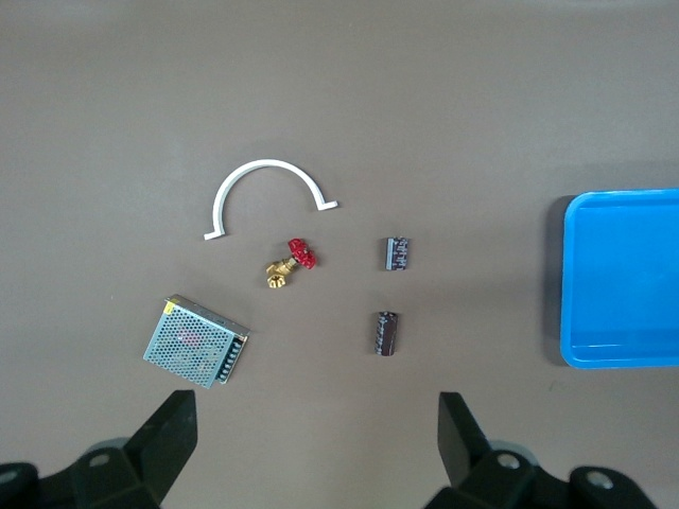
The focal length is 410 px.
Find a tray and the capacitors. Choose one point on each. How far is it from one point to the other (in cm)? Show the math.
Tray: at (626, 278), depth ≈ 62.5 cm
Capacitors: at (386, 332), depth ≈ 61.2 cm
Difference across the image ≈ 37.8 cm
Depth difference = 62.5 − 61.2 = 1.3 cm
Total distance = √(difference across the image² + depth difference²) = √(37.8² + 1.3²) = 37.8 cm
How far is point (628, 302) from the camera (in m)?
0.630
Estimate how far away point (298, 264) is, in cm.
63.0
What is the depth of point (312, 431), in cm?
66.4
